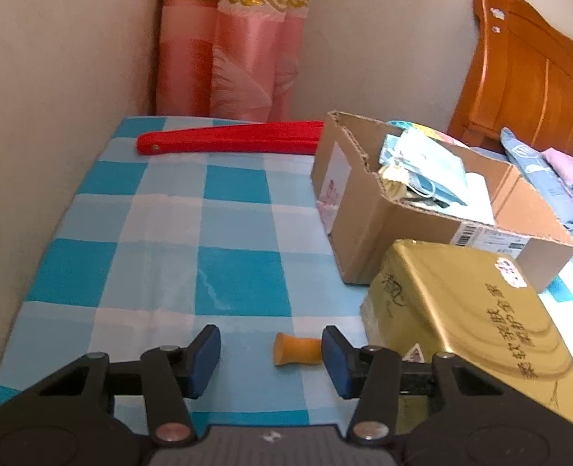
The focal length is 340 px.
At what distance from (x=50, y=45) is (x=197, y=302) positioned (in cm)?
19.6

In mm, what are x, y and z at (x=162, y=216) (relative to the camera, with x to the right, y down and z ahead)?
(-92, -13, 239)

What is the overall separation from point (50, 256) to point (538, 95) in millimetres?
1472

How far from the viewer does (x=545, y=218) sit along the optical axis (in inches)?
10.43

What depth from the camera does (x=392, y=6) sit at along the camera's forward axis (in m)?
0.892

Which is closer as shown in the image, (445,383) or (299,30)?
(445,383)

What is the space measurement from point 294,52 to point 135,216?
0.443 meters

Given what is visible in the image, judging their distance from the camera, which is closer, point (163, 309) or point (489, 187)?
point (163, 309)

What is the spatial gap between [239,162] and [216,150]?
0.029 meters

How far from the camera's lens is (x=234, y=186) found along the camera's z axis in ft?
0.944

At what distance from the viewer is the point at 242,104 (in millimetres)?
457

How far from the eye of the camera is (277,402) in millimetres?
147

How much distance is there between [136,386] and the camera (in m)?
0.083

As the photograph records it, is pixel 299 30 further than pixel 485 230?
Yes

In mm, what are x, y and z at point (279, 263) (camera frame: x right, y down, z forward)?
(-4, 20, 225)

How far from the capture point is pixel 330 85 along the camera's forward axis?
105.7 centimetres

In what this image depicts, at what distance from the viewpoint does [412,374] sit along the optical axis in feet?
0.286
